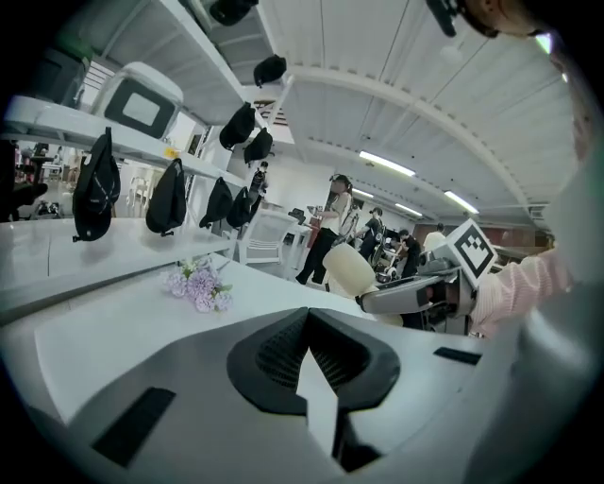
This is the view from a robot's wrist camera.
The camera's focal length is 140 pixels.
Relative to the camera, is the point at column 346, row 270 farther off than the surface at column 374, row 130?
Nope.
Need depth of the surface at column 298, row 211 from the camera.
388 centimetres.
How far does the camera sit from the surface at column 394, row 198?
419 centimetres.
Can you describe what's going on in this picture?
This is a wide fisheye view of a bright indoor workspace with a white tabletop, a small bunch of flowers and several dark items hanging from white shelves. A gripper's dark jaws are at the bottom, and another device with a black-and-white square marker is on the right beside a pink sleeve. Several people are standing in the background under long ceiling lights.
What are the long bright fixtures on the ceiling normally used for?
Lighting the room.
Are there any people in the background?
Yes, several.
